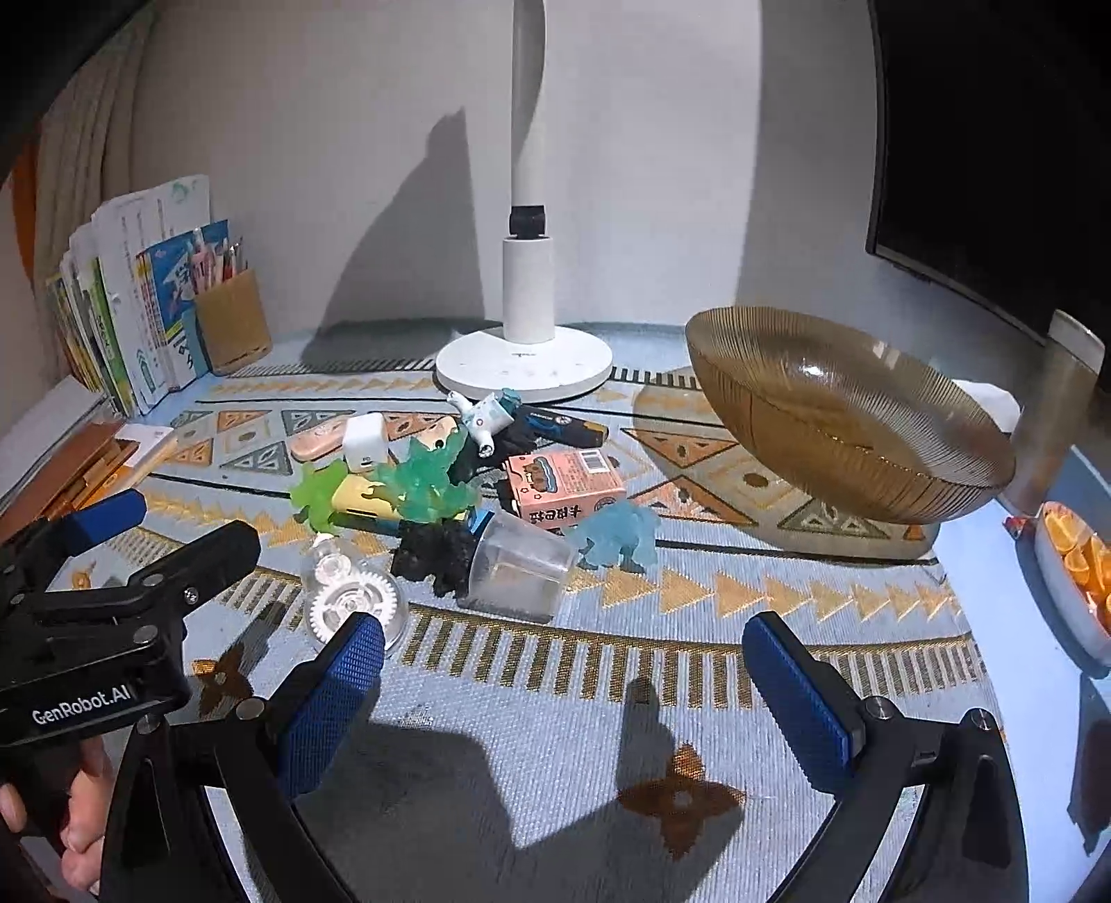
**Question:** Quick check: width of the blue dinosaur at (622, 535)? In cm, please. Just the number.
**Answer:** 4.3

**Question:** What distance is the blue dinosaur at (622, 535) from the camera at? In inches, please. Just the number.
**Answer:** 7.8

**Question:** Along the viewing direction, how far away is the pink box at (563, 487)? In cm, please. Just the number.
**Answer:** 21.5

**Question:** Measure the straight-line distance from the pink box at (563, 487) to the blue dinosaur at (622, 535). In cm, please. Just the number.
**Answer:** 4.0

